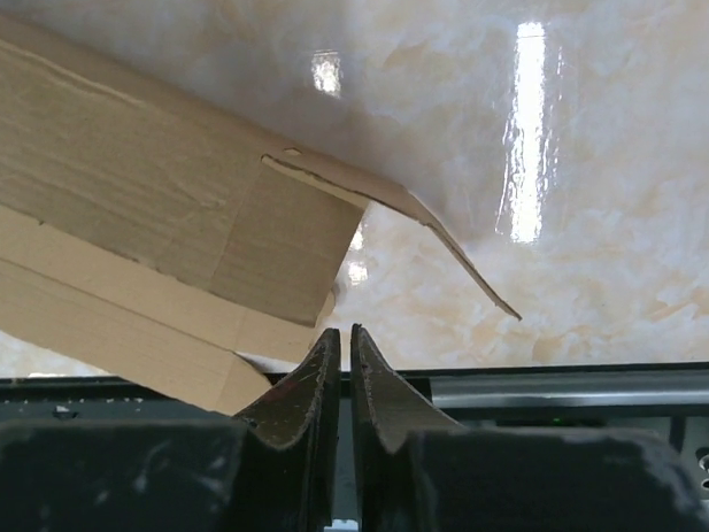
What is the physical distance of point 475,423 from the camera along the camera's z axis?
0.918 ft

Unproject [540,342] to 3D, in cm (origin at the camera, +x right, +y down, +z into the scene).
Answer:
(10.8, 4.5, 26.0)

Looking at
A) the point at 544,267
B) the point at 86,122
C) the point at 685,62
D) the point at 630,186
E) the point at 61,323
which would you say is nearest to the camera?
the point at 86,122

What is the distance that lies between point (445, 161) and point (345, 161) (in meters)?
0.050

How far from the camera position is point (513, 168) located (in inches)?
8.69

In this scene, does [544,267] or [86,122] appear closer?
[86,122]

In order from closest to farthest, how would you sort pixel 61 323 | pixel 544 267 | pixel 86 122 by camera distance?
1. pixel 86 122
2. pixel 544 267
3. pixel 61 323

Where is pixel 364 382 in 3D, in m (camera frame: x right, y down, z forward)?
(0.002, 0.025, 0.095)

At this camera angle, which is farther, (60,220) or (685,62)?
(685,62)

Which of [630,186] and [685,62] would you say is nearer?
[685,62]

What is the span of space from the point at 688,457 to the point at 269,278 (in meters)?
0.287

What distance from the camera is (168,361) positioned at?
0.296 metres

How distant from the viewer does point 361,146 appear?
0.225 meters

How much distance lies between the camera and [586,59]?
19.7 cm

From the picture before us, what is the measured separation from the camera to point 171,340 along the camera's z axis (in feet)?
0.951

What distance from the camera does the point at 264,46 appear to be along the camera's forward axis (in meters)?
0.211

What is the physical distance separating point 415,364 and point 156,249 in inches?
7.03

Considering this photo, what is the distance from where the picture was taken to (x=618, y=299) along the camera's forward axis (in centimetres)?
24.3

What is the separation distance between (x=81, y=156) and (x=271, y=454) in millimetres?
142

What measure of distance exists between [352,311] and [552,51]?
0.165 meters

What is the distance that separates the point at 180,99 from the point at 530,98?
169mm

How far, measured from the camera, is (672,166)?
211mm

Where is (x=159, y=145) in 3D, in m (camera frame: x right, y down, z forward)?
(-0.061, -0.038, 0.142)
